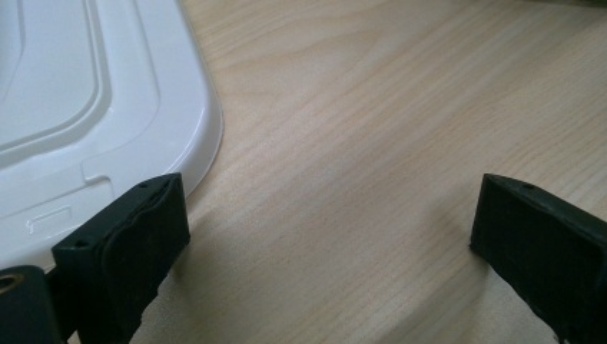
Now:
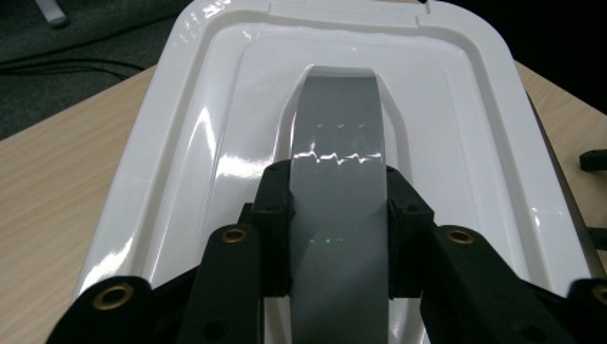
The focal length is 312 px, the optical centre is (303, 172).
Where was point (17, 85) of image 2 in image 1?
out of view
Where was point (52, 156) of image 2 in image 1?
out of view
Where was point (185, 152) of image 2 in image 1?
out of view
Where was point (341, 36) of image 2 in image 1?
out of view
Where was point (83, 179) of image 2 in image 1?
out of view
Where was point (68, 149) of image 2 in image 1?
out of view
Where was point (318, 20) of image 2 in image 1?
out of view
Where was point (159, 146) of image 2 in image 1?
out of view
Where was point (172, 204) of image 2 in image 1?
out of view
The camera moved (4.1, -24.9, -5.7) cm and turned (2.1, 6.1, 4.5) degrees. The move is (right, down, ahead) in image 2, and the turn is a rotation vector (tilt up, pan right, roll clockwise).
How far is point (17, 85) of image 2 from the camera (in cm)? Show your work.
Match in image 1: out of view, so can't triangulate
Depth by eye ≈ 112.9 cm
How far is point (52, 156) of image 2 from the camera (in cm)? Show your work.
Match in image 1: out of view, so can't triangulate
Depth by eye ≈ 29.9 cm
